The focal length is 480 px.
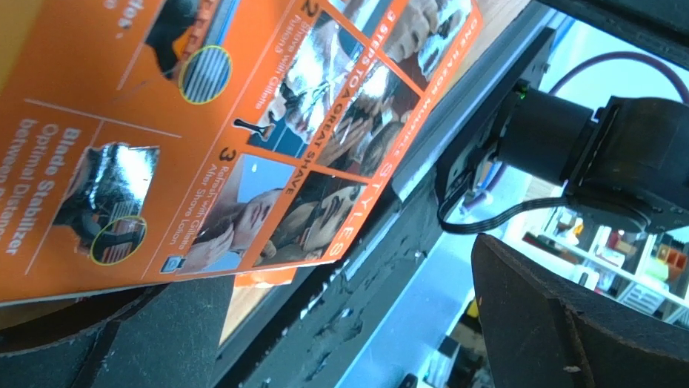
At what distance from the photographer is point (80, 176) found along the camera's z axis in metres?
0.070

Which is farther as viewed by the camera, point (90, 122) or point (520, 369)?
point (520, 369)

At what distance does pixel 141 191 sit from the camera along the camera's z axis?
0.081m

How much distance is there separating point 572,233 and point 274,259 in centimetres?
447.8

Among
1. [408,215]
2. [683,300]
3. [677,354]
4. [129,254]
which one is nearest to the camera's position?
[677,354]

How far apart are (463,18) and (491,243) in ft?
0.215

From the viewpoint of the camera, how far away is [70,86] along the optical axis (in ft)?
0.203

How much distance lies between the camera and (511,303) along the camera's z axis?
11.0cm

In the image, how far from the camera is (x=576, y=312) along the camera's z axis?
0.280ft

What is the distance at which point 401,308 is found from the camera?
397mm

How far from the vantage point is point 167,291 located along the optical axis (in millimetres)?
101

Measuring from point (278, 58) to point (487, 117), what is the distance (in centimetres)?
27.6

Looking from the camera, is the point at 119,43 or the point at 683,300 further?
the point at 683,300

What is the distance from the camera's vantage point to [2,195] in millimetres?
64

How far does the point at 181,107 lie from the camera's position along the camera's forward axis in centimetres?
7.8

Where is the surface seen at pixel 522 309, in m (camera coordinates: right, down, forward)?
(0.039, 0.025, 0.104)

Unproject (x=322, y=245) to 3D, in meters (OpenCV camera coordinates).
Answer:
(-0.007, 0.016, 0.153)

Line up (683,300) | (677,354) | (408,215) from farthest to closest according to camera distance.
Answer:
(683,300)
(408,215)
(677,354)

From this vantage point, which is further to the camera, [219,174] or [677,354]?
[219,174]

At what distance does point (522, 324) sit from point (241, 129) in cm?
7.2

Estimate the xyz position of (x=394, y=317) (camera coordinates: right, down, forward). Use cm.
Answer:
(4.0, 9.9, 38.9)

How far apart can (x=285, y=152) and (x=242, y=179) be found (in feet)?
0.040

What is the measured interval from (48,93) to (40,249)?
0.085ft
